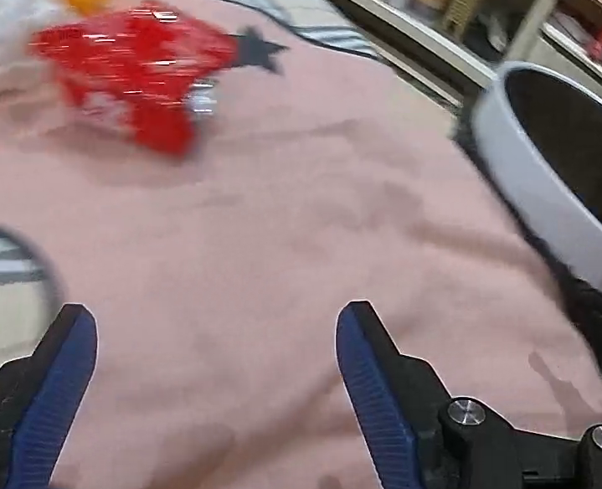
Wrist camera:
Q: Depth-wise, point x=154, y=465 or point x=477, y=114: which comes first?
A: Point x=154, y=465 is in front.
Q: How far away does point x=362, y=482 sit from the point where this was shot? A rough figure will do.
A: The camera is 6 inches from point x=362, y=482.
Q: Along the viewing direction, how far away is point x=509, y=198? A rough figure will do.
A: About 10 inches.
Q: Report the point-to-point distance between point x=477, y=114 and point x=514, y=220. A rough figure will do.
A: roughly 3 inches
